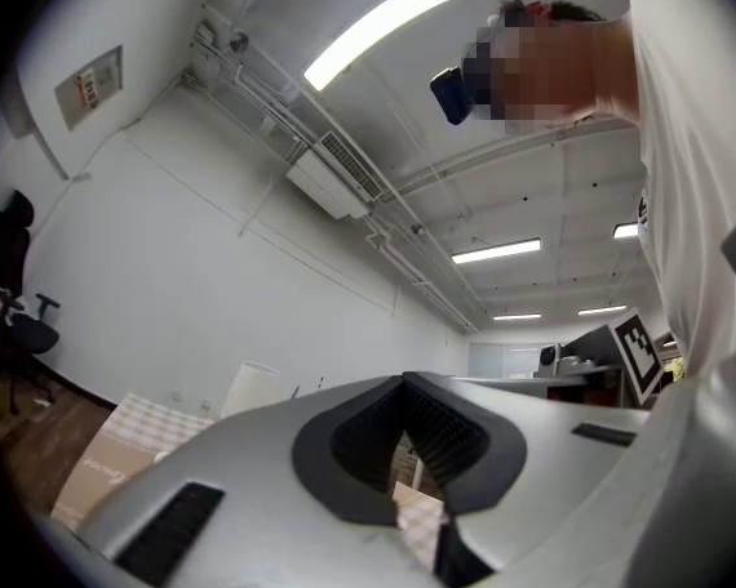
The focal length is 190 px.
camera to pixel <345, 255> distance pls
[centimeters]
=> 258.9 centimeters or so.
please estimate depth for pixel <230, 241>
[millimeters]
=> I'd say 1648 millimeters.
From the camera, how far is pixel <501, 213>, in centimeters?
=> 218.9 centimeters or so.
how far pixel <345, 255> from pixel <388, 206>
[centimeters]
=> It comes to 92.4 centimeters.
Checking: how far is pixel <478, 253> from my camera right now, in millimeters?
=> The camera is 2067 millimeters from pixel <478, 253>.
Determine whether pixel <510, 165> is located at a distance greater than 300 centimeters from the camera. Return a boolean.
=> False
